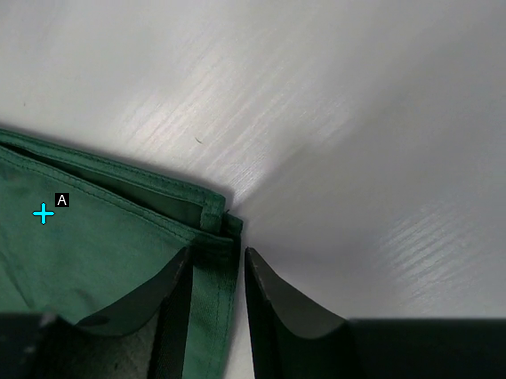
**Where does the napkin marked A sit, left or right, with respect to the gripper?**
left

